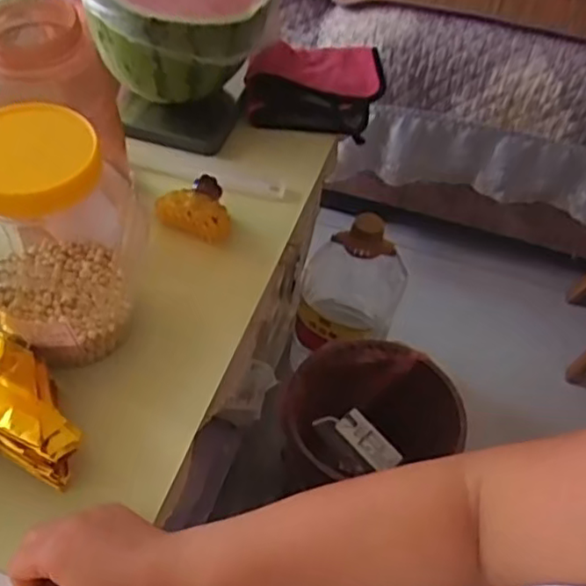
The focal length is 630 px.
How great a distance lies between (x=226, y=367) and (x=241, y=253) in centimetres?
12.6

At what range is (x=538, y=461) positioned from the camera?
1.208 feet

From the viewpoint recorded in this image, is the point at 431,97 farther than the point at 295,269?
Yes

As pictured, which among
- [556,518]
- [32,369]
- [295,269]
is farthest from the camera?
[295,269]

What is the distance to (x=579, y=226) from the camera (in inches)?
50.71

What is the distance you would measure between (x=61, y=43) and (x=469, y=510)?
1.464 ft

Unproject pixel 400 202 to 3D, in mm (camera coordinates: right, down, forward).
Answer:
(207, -170, 1351)

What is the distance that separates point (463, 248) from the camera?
4.651ft

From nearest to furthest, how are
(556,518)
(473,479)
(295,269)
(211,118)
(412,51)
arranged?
1. (556,518)
2. (473,479)
3. (211,118)
4. (295,269)
5. (412,51)

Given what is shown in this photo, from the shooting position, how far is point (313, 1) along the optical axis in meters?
1.180

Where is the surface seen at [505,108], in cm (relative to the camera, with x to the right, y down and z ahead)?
(33.8, -28.8, 114.9)

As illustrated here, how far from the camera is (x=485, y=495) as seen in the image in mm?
378

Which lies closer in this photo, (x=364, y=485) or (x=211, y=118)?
(x=364, y=485)

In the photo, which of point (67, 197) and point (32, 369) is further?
point (32, 369)

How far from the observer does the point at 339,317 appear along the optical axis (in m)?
1.182

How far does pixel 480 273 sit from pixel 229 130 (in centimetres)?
76.2

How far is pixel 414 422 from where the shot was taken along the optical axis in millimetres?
877

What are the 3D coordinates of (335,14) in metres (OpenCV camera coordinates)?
(0.060, -0.446, 1.151)

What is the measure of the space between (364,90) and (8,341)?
1.786 feet

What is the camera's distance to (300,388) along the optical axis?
2.656ft

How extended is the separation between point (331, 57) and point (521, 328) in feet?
2.589

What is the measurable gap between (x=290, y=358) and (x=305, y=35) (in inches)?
22.81

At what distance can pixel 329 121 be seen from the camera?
0.800m
